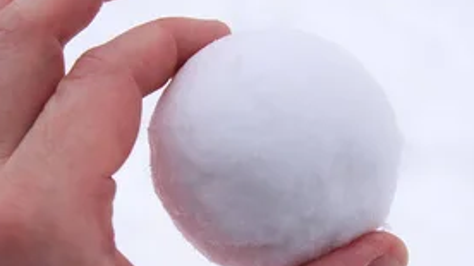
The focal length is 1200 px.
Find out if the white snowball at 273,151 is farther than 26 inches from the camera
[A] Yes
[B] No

[B]

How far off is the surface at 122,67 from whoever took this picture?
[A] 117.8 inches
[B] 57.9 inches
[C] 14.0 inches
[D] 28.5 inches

[C]

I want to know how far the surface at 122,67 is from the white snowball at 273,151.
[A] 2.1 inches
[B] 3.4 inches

[A]

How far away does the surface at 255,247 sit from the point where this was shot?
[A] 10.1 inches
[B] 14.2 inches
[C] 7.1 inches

[B]

